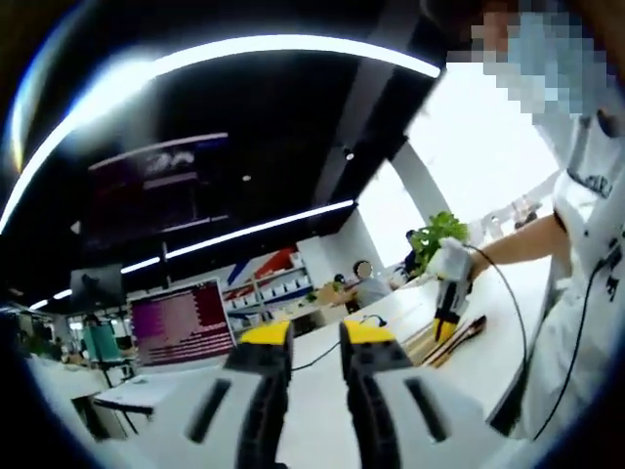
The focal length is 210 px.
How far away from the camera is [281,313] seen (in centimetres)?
320.4

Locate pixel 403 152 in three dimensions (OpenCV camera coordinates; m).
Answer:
(1.479, -1.375, 3.086)

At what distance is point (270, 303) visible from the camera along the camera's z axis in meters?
4.80

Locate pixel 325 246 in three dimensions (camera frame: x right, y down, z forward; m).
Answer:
(0.231, 0.378, 5.749)

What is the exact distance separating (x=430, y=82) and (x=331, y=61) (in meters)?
1.61

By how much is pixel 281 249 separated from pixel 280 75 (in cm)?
433.6

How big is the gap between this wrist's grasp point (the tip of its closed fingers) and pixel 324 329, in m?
1.07

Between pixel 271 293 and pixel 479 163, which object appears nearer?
pixel 479 163

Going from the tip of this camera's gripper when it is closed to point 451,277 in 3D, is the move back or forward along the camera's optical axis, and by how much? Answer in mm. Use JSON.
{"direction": "forward", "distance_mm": 186}

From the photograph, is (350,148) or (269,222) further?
(269,222)

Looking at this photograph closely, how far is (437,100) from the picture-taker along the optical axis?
2083 millimetres

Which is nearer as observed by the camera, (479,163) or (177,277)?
(479,163)

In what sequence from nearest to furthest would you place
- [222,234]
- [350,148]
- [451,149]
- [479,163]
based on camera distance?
[479,163] → [451,149] → [350,148] → [222,234]

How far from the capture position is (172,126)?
1.56m

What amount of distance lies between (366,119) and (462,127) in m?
1.41

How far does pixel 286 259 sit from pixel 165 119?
14.281ft

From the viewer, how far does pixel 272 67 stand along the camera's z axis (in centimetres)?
150.4

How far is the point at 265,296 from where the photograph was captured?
484.8 centimetres

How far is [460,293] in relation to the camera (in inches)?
12.05

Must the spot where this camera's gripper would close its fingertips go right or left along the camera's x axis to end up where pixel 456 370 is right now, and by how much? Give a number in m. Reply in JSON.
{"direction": "right", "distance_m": 0.232}

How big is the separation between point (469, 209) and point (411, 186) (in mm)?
1137

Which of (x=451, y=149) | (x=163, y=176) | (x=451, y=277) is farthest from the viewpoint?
(x=451, y=149)

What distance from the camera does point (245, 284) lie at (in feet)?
16.13

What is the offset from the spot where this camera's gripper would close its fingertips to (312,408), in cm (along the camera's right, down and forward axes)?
(-0.8, 29.4, 16.6)

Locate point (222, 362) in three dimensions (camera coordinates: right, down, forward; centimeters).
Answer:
(-23.9, 32.5, 39.6)

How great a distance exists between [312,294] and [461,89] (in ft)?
13.14

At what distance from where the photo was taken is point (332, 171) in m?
3.58
